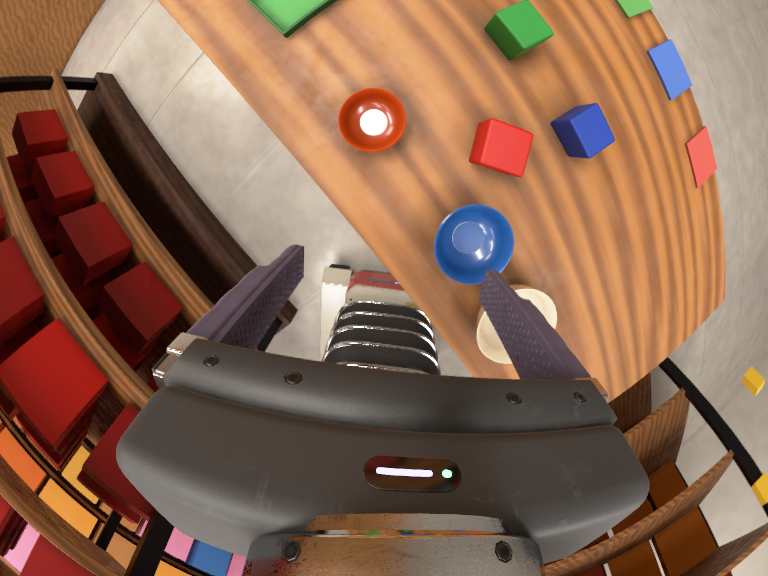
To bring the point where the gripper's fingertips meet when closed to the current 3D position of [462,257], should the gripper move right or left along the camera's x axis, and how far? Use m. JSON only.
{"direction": "right", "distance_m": 0.096}

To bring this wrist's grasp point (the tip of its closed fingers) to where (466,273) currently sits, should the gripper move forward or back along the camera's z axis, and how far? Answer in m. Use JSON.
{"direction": "forward", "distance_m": 0.167}

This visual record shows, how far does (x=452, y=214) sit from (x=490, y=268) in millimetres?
92

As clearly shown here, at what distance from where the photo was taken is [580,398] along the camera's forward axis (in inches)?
2.83

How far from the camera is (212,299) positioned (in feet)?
3.927

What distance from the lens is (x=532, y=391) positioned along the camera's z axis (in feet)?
0.246

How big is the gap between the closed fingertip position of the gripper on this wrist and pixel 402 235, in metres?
0.187

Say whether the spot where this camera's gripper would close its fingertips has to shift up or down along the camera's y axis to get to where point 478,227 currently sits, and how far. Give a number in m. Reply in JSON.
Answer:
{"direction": "up", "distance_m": 0.067}

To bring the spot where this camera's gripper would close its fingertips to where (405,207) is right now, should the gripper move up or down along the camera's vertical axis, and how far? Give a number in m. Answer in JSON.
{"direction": "up", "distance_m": 0.091}

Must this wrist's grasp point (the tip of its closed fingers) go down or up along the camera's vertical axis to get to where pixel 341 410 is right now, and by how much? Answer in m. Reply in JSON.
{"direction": "down", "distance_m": 0.038}

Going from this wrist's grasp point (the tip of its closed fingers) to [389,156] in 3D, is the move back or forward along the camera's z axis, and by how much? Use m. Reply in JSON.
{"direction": "forward", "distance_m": 0.135}

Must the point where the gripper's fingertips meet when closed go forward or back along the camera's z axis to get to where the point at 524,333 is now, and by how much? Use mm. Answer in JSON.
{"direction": "back", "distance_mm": 71}

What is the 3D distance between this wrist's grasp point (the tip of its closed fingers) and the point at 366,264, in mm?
1033

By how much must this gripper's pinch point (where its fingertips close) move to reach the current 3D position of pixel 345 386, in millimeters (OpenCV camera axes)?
(-17, 35, -137)

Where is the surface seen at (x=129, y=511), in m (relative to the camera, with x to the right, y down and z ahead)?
(-0.721, 0.633, 0.451)

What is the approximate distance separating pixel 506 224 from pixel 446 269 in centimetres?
9.2

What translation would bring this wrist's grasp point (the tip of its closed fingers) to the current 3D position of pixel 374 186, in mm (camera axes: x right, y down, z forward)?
(-19, -116, 151)

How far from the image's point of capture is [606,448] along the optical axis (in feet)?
0.175

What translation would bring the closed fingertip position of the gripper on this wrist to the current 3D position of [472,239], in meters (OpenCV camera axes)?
(0.108, -0.053, 0.168)

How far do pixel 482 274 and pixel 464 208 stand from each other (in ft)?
0.303
